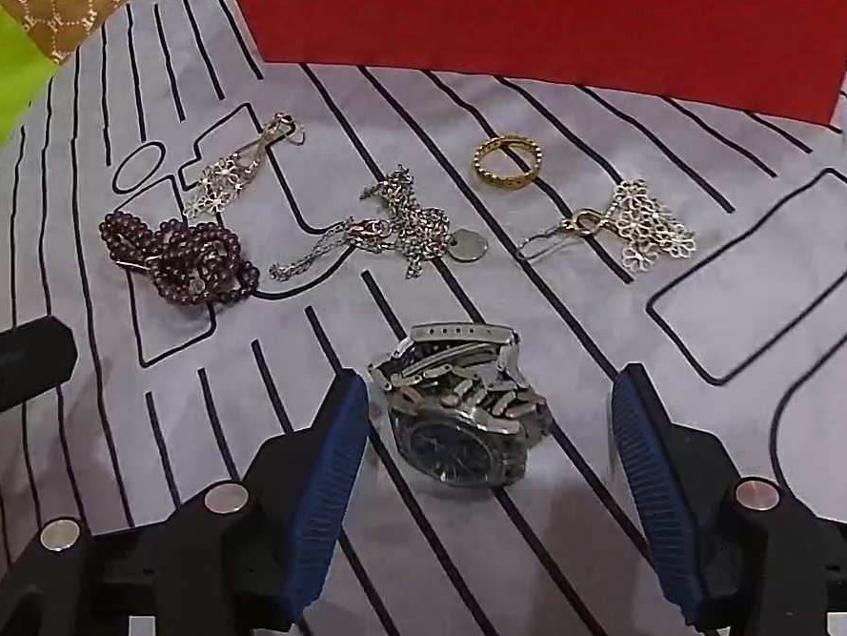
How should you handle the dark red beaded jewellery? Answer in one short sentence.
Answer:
Lift it gently without tugging, so the string of beads doesn't snap.
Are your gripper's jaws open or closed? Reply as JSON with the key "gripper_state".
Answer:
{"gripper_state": "open"}
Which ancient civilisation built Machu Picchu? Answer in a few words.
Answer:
The Inca
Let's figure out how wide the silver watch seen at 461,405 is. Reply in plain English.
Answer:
Close to 3.3 cm.
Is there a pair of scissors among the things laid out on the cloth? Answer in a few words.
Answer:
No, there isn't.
